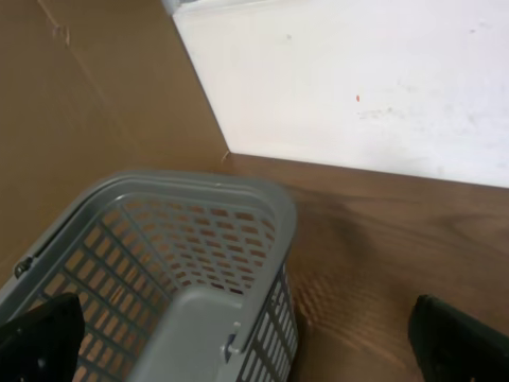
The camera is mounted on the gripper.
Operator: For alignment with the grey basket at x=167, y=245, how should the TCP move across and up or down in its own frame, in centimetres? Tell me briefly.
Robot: You'd move 11.6 cm left and 23.2 cm down.
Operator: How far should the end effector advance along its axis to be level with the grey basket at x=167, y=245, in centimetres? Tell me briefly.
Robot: It's 36.3 cm.
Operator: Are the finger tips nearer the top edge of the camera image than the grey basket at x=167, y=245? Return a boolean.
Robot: False.
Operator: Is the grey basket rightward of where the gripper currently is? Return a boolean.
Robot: false
